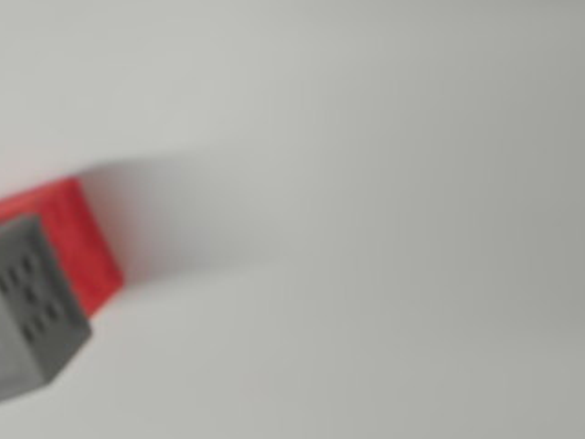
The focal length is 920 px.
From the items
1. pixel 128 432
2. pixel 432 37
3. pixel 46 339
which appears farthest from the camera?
pixel 128 432

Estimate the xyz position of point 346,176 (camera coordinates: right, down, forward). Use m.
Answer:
(0.024, -0.019, 0.414)

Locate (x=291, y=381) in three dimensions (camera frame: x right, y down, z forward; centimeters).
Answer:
(-0.1, 7.7, 44.0)

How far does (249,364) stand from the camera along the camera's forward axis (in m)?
0.441

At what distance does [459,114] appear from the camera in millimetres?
400

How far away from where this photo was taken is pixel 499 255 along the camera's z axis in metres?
0.412

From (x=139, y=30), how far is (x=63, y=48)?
0.035 metres

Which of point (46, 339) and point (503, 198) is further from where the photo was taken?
point (503, 198)

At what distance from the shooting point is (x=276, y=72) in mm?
408

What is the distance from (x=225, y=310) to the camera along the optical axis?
436mm

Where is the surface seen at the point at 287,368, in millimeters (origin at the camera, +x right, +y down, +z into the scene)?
(-2, 71, 439)

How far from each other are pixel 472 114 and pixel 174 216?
0.465 ft

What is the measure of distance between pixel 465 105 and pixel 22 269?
0.191 meters

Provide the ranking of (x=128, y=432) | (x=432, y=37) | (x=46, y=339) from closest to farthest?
(x=46, y=339) → (x=432, y=37) → (x=128, y=432)

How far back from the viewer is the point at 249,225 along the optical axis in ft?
1.396

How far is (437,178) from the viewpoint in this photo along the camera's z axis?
40.8cm

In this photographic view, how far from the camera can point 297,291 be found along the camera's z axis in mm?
429

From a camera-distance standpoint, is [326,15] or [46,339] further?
[326,15]

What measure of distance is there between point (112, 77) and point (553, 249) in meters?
0.208

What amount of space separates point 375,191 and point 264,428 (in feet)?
0.425

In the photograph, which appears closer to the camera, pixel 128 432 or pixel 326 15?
pixel 326 15

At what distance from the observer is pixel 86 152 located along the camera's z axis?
42.8 centimetres

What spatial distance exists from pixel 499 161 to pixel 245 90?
115mm
